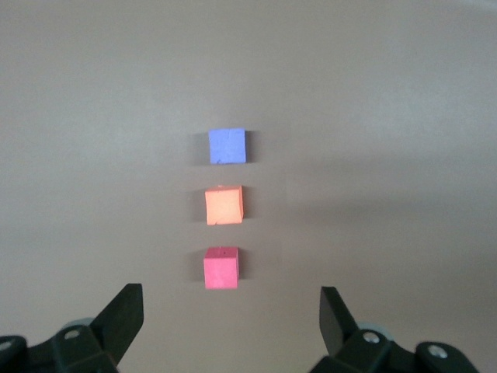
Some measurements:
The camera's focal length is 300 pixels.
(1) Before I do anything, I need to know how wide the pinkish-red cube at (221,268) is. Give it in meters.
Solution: Approximately 0.064 m.
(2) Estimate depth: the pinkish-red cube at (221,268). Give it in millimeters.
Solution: The camera is 548 mm from the pinkish-red cube at (221,268).
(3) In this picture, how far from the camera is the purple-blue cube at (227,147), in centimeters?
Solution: Approximately 51.5 cm.
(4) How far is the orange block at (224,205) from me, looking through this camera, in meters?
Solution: Roughly 0.530 m from the viewpoint.
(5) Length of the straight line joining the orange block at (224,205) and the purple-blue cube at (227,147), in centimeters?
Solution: Somewhere around 10.2 cm.
